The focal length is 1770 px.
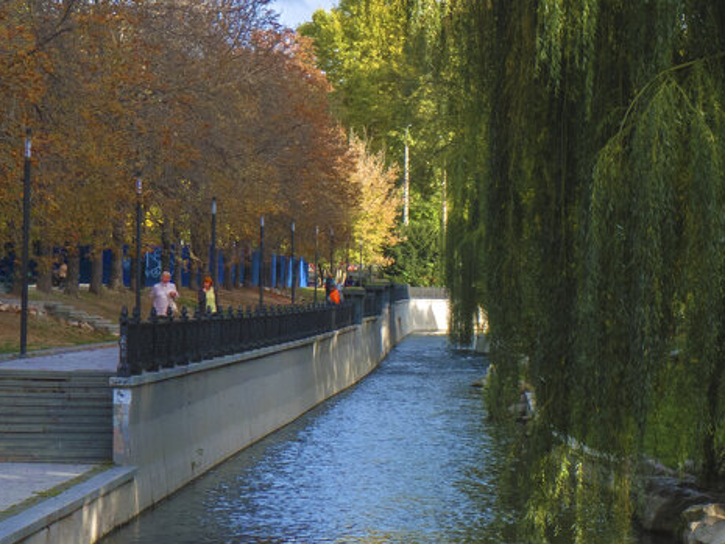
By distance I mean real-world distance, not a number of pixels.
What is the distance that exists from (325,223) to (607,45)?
62114mm

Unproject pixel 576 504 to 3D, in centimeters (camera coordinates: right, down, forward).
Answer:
(191, 208, 1599)

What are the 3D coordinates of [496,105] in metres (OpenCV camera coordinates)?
(1.26, -1.58, 16.89)

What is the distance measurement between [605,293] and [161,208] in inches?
1585

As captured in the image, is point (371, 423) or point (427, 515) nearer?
point (427, 515)

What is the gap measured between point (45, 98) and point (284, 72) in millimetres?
36978

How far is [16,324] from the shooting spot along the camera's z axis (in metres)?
43.8

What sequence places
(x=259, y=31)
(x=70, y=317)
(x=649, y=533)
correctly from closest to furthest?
(x=649, y=533), (x=70, y=317), (x=259, y=31)

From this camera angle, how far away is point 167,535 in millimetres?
21886

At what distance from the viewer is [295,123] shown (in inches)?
2816

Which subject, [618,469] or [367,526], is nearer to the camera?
[618,469]

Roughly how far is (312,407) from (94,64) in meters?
10.5

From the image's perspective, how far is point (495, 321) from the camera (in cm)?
1705

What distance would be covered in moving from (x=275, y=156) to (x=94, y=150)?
2725cm

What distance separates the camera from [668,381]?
617 inches

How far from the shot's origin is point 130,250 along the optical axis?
212 ft

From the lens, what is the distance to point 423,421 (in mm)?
41179

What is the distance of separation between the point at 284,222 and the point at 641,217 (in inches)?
2354

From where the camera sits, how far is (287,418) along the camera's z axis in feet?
133

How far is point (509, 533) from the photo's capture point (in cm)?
2208

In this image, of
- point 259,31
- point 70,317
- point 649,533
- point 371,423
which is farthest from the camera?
point 259,31

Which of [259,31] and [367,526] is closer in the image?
[367,526]

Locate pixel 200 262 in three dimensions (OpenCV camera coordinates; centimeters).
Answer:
(-604, -35, 6589)
